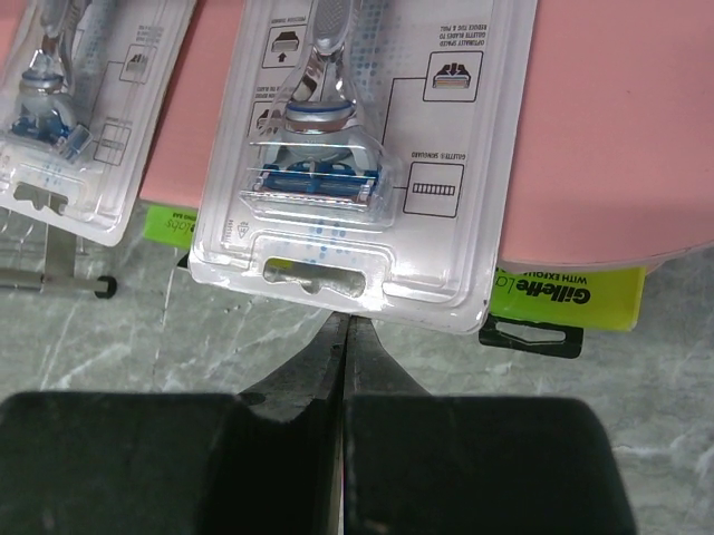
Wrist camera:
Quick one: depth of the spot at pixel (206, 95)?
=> 16.4 cm
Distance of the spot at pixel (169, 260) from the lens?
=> 41.1 cm
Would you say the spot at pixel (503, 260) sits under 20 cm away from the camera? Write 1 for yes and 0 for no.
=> 1
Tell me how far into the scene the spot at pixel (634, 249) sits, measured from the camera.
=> 10.8 cm
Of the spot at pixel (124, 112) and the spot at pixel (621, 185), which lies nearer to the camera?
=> the spot at pixel (621, 185)
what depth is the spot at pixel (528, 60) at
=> 12.3 cm
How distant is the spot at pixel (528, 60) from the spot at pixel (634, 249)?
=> 6.0 cm
